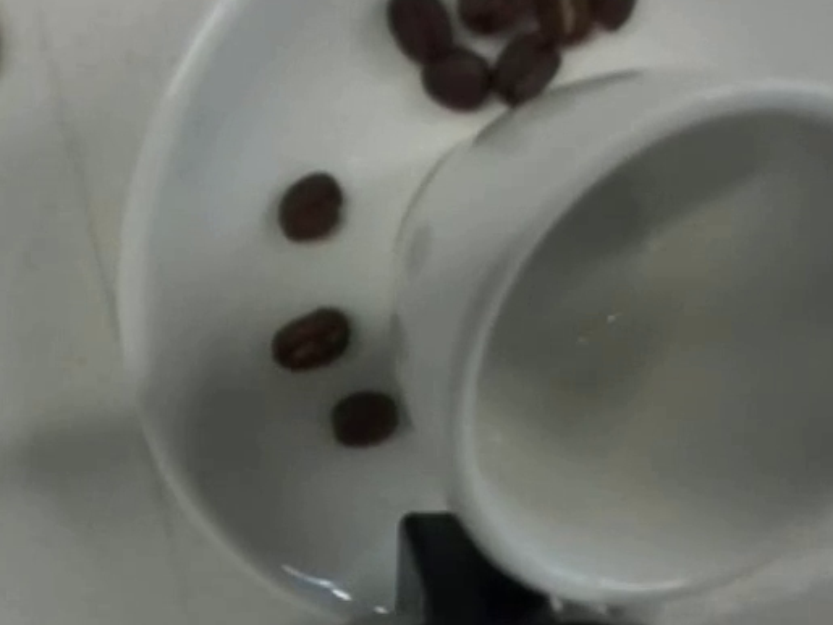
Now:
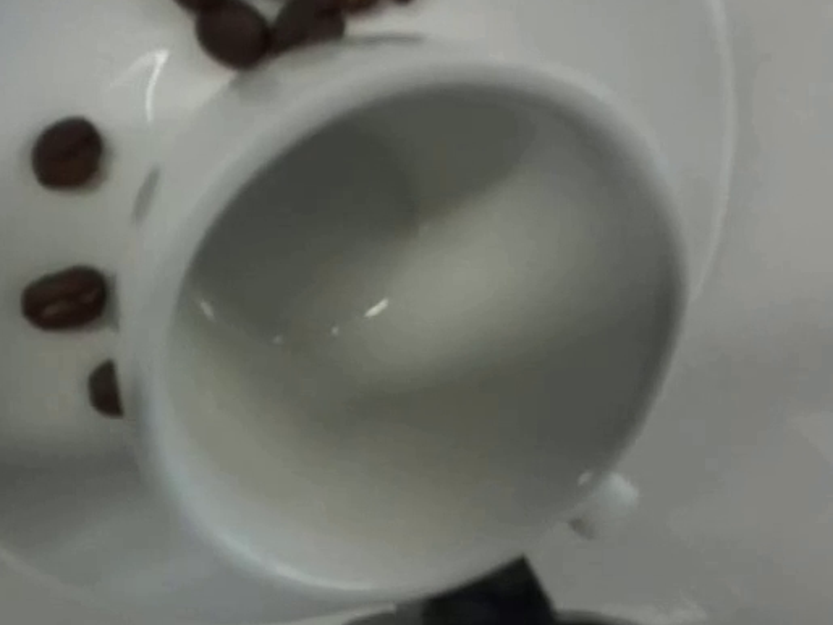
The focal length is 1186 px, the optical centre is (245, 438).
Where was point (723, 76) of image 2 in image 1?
out of view
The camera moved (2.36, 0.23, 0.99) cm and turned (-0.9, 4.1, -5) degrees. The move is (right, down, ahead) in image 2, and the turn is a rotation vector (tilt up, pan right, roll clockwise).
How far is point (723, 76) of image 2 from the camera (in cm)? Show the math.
In image 1: out of view, so can't triangulate
Depth by eye ≈ 18.1 cm
